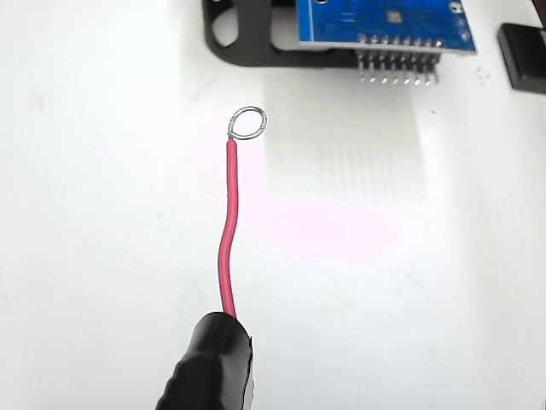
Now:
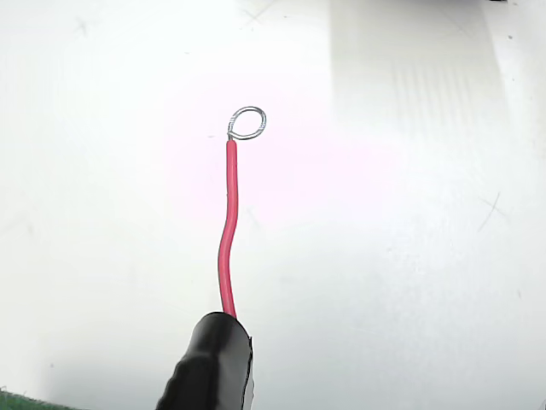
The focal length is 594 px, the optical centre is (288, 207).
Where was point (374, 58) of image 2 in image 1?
[305, 138]
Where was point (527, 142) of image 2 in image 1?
[443, 214]
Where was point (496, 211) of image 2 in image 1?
[412, 279]
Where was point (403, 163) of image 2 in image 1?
[328, 238]
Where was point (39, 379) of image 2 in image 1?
out of view
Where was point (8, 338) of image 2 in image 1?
out of view
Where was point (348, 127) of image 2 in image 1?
[279, 205]
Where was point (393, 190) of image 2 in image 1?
[319, 263]
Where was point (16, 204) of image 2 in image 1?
out of view
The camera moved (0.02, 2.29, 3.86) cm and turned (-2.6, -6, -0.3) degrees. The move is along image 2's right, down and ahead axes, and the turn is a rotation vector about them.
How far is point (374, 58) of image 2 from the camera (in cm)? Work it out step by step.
Same point in image 1: (305, 138)
Lens distortion: too large to triangulate
Depth ≈ 30.0 cm
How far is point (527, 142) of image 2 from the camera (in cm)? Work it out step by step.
Same point in image 1: (443, 214)
Lens distortion: too large to triangulate
Depth ≈ 27.2 cm
